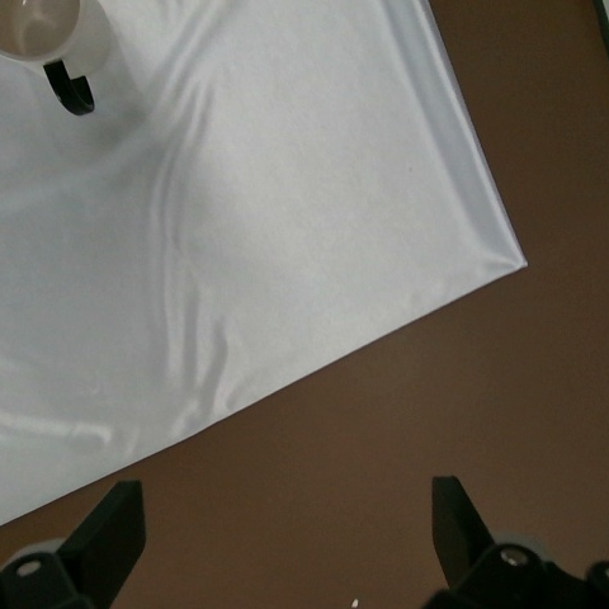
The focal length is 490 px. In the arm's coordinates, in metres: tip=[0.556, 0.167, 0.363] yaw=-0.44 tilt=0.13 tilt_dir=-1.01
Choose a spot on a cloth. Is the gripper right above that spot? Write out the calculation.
Cloth: at (193, 254)
Going straight down, the gripper lands at: (268, 299)
Error right in the picture ≈ -0.074 m
Error up in the picture ≈ 0.050 m
Picture right, in the arm's axes = (cos(yaw), sin(yaw)) = (cos(-0.44), sin(-0.44)) = (0.905, -0.426)
Picture up, in the arm's axes = (-sin(yaw), cos(yaw)) = (0.426, 0.905)
Move = error right * picture right + error up * picture up = -0.074 * (0.905, -0.426) + 0.050 * (0.426, 0.905) = (-0.046, 0.077) m
Goal = tip + move = (0.556, 0.167) + (-0.046, 0.077) = (0.510, 0.244) m
Length of the move = sqrt((-0.046)^2 + 0.077^2) = 0.090 m
Lined up (within 0.02 m)? 0.090 >= 0.02, so no
